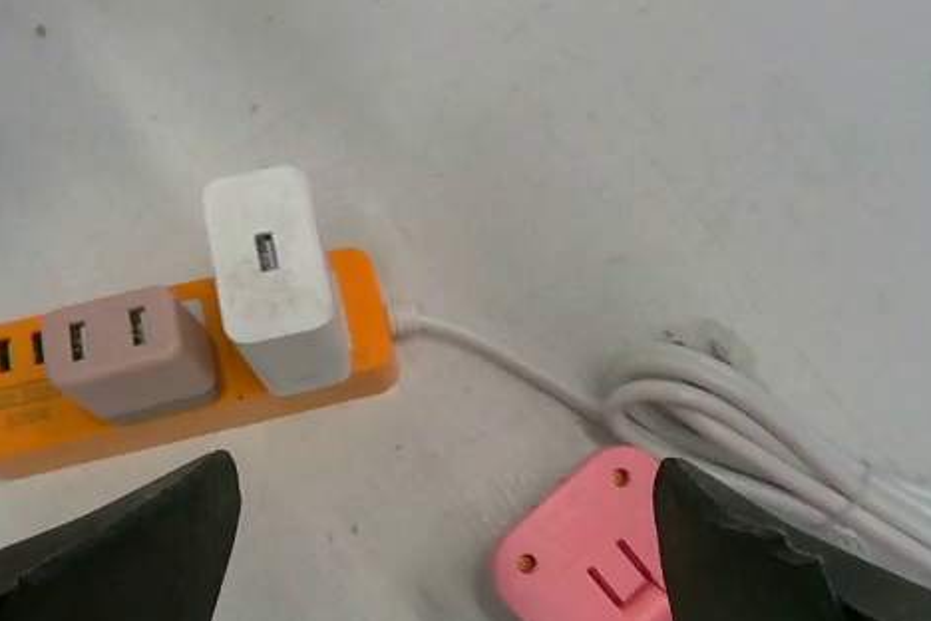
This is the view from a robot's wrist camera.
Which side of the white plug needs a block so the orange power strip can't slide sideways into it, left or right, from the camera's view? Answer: left
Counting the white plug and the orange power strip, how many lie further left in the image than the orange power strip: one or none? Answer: none
